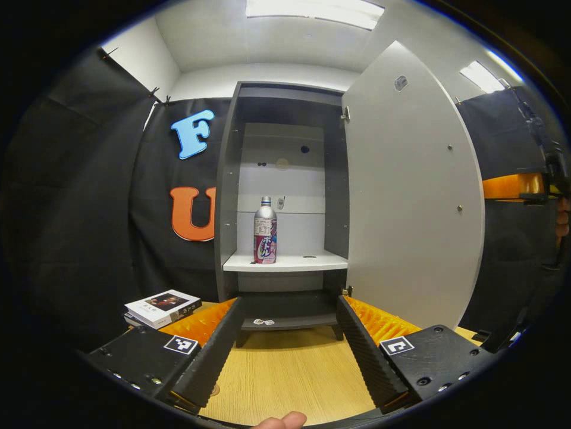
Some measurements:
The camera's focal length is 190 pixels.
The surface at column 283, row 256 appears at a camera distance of 60.9 centimeters.
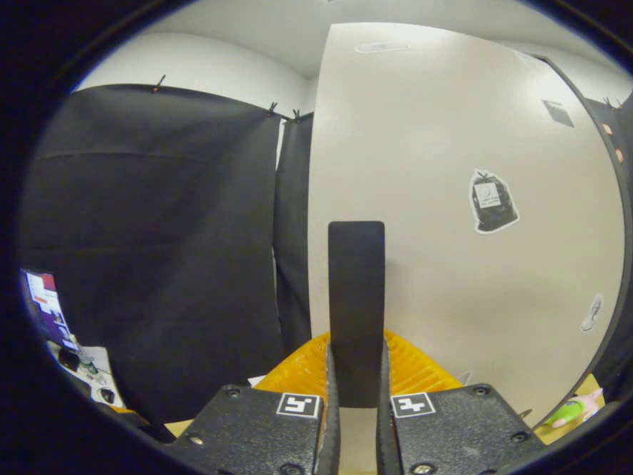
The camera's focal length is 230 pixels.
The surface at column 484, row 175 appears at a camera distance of 11.4 centimeters.
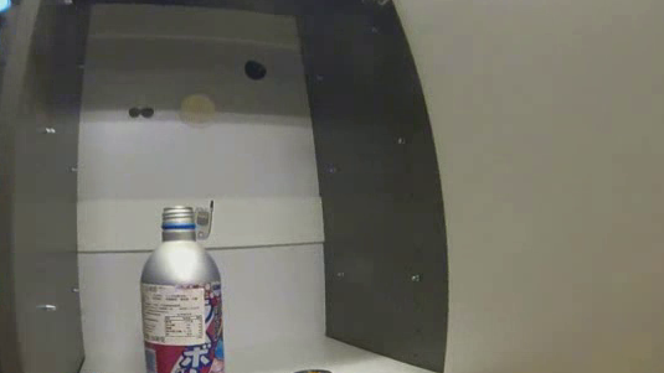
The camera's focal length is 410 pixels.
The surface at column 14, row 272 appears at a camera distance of 17.0 centimeters.
